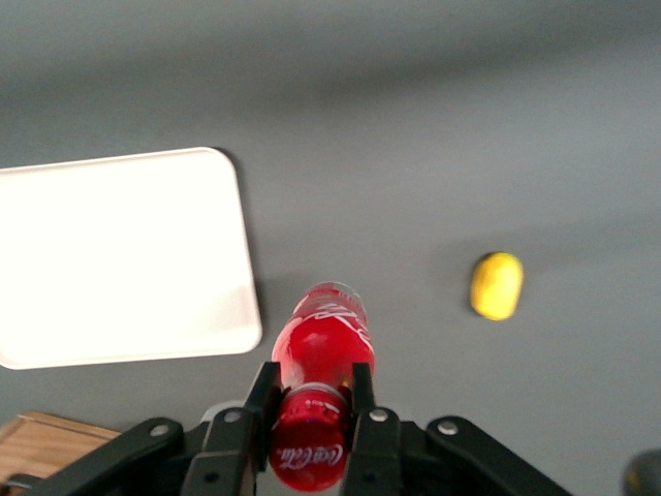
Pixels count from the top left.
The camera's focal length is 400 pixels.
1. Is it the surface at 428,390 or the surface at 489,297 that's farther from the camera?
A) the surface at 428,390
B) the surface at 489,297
A
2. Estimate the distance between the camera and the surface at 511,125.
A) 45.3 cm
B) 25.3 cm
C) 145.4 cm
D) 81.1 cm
A
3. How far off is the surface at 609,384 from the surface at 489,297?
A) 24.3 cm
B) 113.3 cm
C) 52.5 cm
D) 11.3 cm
A
